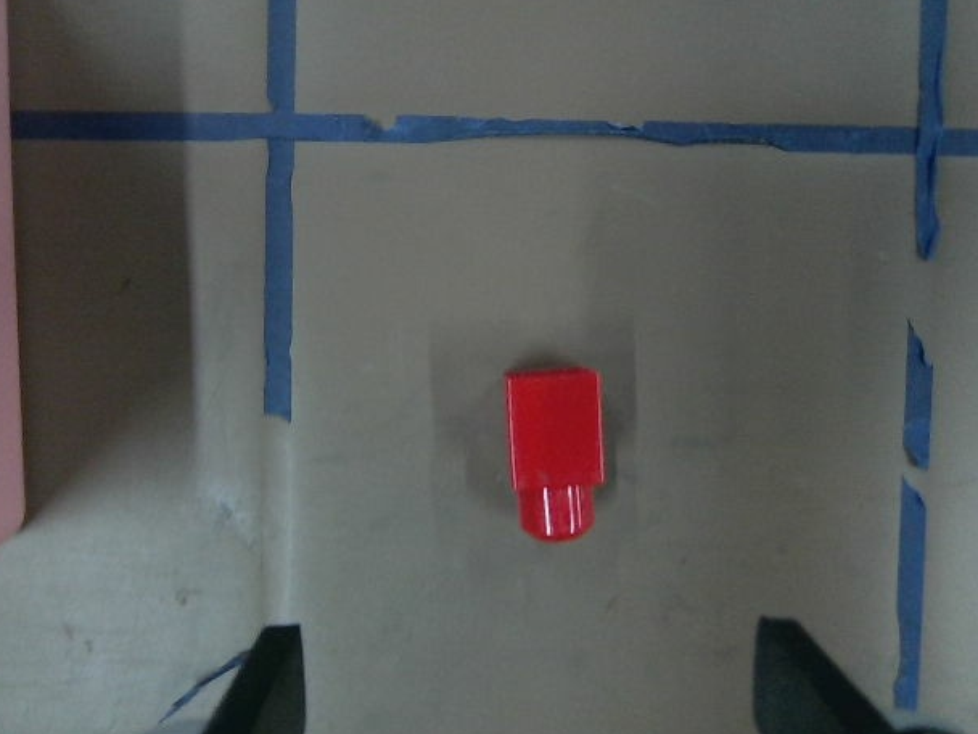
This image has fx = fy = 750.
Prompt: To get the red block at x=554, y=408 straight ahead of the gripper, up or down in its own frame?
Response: Move up.

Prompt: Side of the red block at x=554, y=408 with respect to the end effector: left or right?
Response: The red block at x=554, y=408? right.

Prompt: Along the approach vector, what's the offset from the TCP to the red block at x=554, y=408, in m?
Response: 0.088 meters or so.

